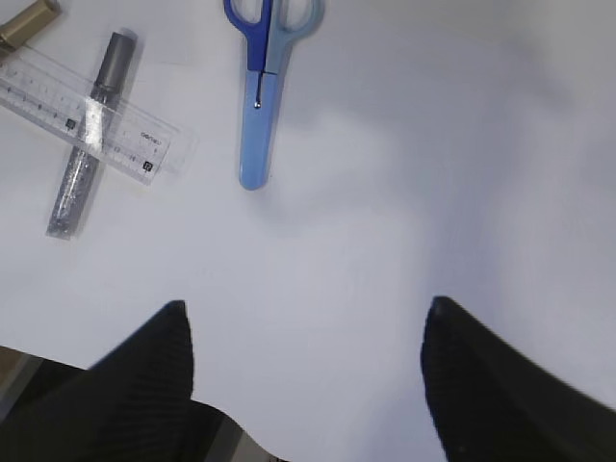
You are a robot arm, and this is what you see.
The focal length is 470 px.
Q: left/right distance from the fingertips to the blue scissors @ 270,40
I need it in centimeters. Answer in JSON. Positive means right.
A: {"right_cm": -1.6}
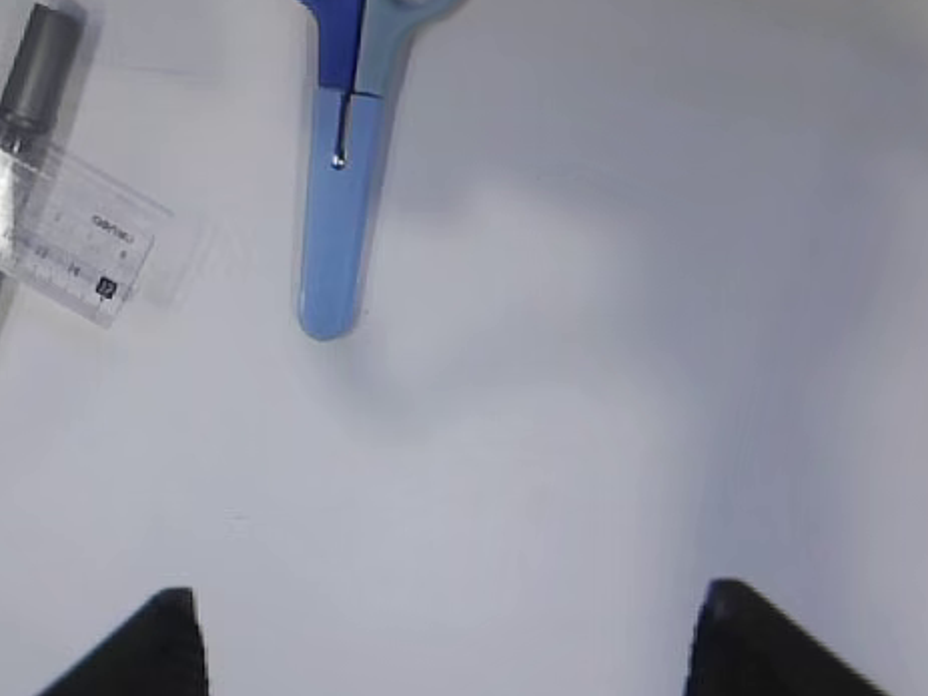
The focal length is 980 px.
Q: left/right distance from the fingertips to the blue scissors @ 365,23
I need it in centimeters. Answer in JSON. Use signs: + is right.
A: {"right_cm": -1.7}
